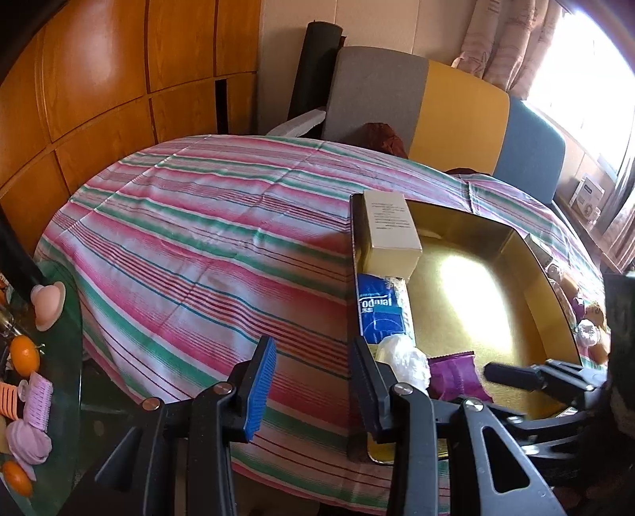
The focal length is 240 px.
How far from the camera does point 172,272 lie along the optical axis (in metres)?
0.24

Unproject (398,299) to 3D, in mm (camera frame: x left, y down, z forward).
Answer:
(-75, 20, 204)

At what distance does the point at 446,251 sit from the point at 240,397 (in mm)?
317

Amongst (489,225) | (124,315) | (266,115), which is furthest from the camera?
(266,115)

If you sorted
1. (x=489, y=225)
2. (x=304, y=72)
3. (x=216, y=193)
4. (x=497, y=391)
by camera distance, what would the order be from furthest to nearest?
(x=304, y=72) → (x=216, y=193) → (x=489, y=225) → (x=497, y=391)

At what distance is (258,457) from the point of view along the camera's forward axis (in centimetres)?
14.0

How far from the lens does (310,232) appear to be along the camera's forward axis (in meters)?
0.30

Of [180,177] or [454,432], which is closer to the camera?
[454,432]

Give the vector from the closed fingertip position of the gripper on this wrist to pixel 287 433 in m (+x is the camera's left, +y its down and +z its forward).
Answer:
(0.018, 0.081, 0.024)

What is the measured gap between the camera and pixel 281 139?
0.51 metres

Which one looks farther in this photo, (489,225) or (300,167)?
(300,167)

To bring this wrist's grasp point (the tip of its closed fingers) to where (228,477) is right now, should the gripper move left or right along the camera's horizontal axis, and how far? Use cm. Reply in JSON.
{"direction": "left", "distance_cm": 2.1}

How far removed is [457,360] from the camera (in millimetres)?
159

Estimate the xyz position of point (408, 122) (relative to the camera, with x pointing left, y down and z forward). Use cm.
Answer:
(-38.2, -60.9, 76.9)

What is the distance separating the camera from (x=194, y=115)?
75.8 centimetres

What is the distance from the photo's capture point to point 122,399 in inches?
5.83

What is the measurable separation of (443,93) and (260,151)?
78.5cm

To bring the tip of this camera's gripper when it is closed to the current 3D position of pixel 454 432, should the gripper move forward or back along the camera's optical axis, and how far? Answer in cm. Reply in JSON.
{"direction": "back", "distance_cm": 7.0}

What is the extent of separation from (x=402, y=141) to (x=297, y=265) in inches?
33.80

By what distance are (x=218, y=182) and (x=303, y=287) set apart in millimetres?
266

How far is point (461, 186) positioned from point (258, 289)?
483 mm

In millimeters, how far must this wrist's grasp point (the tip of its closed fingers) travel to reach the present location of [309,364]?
72

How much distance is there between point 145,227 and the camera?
0.959 ft

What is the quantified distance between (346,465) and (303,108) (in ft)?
3.91

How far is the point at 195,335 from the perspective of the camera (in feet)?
0.65

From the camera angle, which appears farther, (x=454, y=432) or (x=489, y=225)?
(x=489, y=225)

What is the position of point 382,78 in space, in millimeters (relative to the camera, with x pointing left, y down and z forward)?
(-280, -788, 702)
